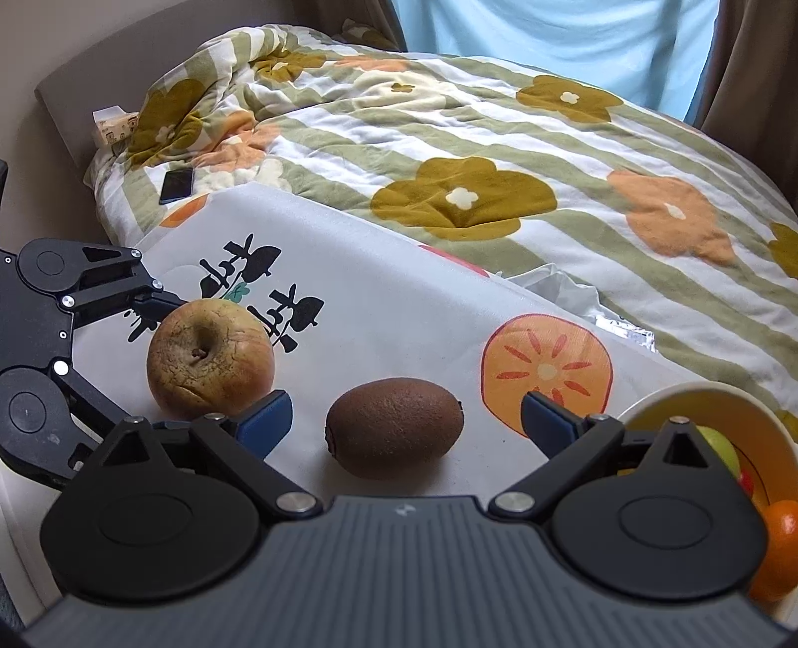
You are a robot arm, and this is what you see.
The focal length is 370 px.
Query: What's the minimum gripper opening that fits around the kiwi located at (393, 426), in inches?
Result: Looks like 2.7 inches.
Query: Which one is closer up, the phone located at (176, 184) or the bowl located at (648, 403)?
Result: Going with the bowl.
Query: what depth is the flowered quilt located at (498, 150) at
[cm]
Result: 68.3 centimeters.
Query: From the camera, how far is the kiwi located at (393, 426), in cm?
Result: Estimated at 16.5 centimeters.
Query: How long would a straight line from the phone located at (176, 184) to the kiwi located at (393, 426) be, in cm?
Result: ~84.3 centimeters
